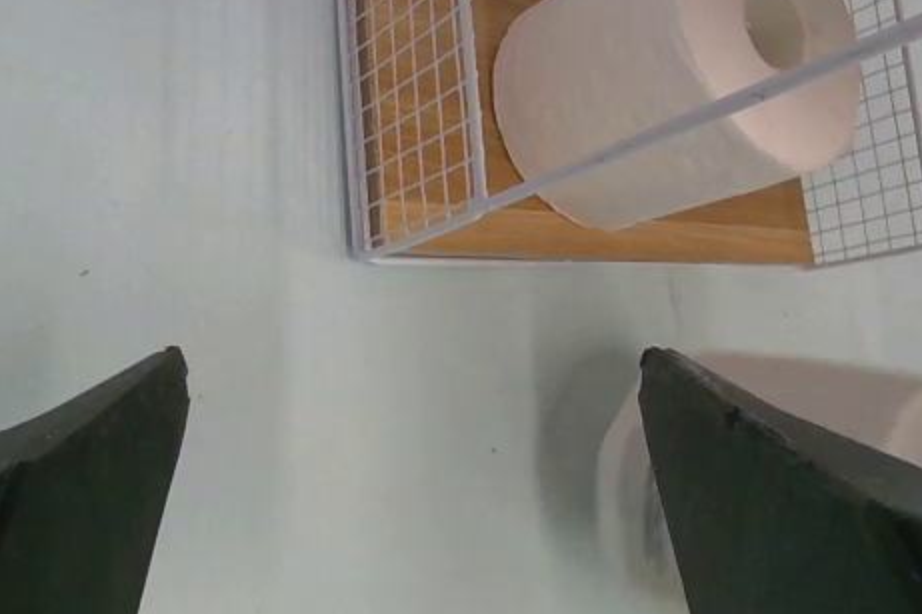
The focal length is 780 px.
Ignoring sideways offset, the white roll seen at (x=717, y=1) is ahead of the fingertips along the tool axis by 15.9 centimeters.
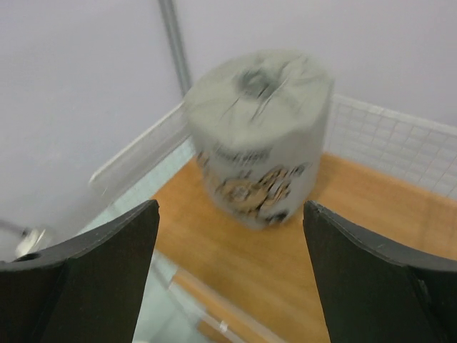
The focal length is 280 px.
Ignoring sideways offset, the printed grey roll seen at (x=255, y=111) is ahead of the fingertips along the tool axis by 6.0 centimeters.
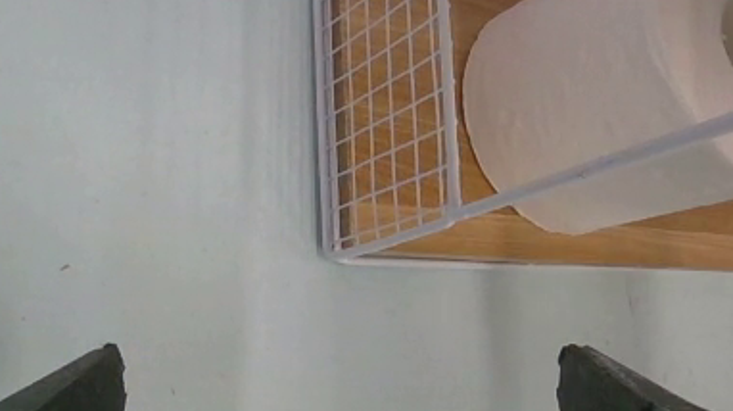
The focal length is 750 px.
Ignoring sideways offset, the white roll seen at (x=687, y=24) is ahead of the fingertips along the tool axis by 14.4 centimeters.
